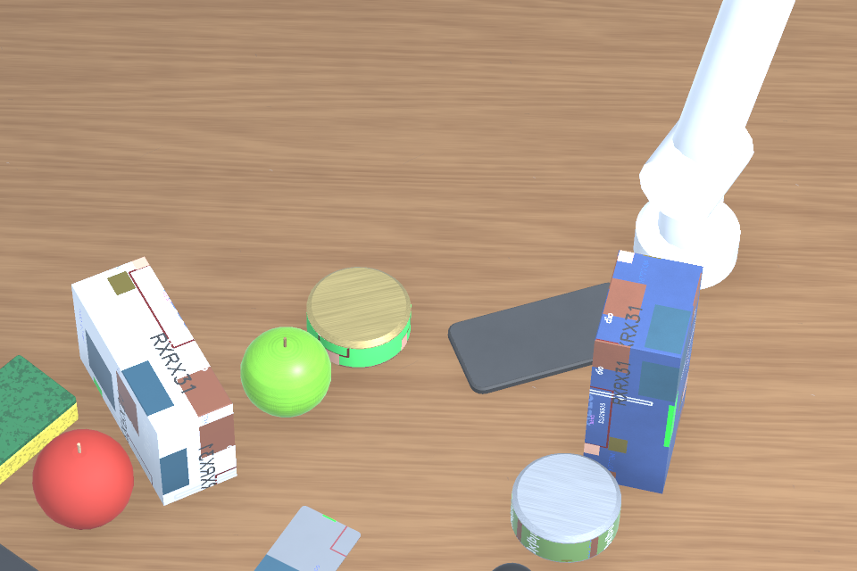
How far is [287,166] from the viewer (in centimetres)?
252.6

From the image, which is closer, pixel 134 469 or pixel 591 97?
pixel 134 469

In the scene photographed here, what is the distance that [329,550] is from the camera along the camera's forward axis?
7.469 ft

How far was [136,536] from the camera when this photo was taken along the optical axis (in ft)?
7.489

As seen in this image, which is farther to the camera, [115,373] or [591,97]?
[591,97]

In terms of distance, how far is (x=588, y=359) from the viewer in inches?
94.08

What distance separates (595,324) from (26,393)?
0.466m

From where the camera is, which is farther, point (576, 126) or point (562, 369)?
point (576, 126)

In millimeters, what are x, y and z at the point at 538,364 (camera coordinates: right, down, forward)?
(89, 64, 2385)

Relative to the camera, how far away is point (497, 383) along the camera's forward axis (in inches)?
93.40

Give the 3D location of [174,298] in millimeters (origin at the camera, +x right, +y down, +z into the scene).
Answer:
(-210, 11, 2433)

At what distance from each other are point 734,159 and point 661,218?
9.1 cm

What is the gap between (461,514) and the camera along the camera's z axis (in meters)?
2.301

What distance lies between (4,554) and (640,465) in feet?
1.631

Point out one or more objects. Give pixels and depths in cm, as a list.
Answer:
- can (565, 508): 226.4 cm
- box (154, 380): 225.7 cm

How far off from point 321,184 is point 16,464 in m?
0.383

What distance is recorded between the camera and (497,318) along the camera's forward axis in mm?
2414

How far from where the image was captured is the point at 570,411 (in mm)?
2366
